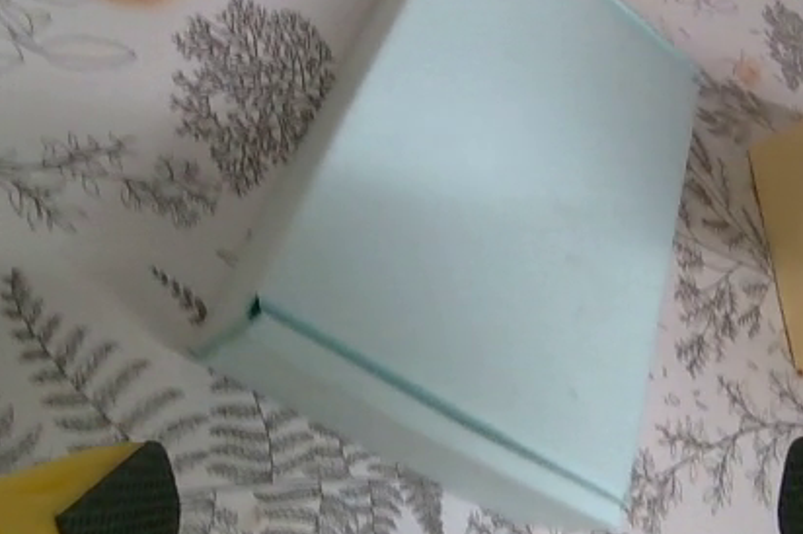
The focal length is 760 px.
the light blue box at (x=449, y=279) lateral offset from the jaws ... 5 mm left.
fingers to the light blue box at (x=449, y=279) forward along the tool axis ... 75 mm.
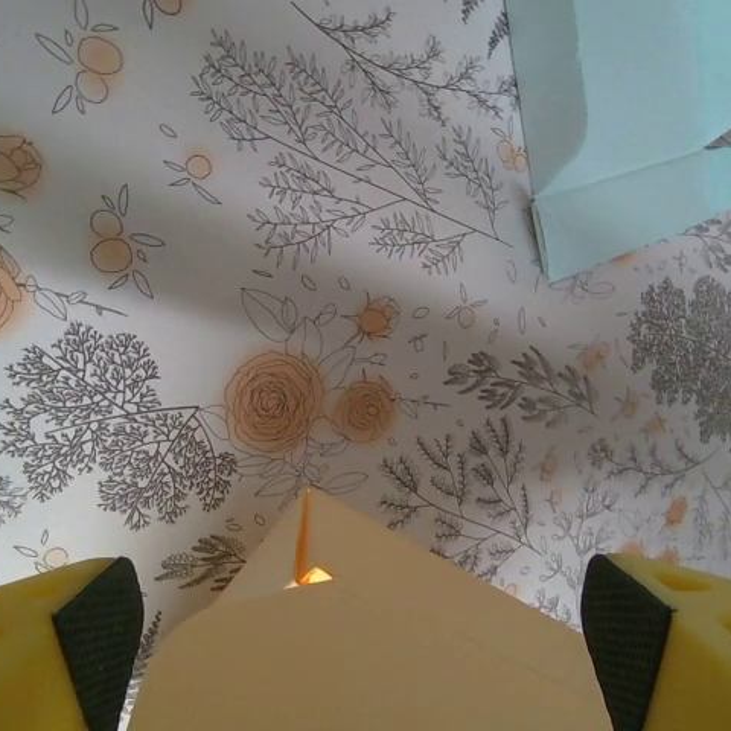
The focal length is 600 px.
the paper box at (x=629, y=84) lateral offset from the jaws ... 141 mm right.
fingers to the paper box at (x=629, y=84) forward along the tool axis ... 266 mm.
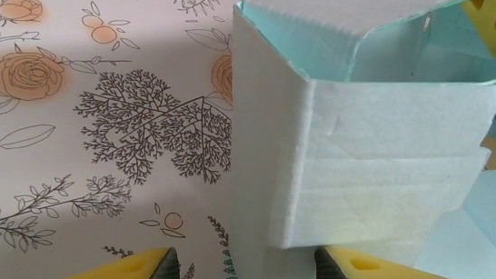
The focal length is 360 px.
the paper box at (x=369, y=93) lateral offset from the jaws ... 22 mm right.
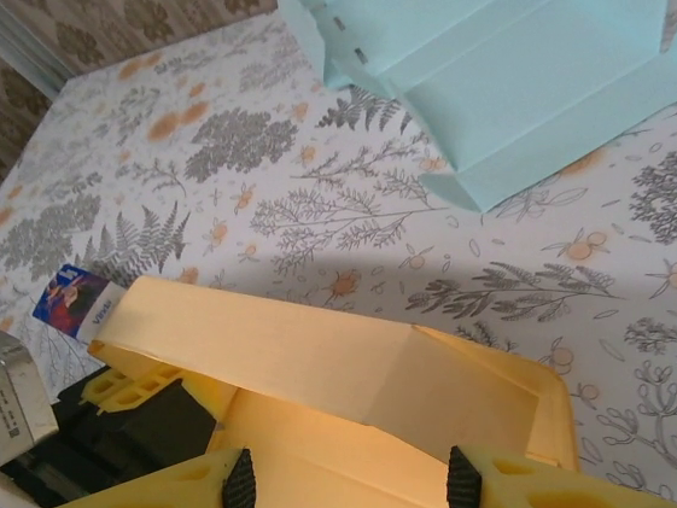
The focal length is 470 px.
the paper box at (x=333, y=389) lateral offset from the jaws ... 5 mm left.
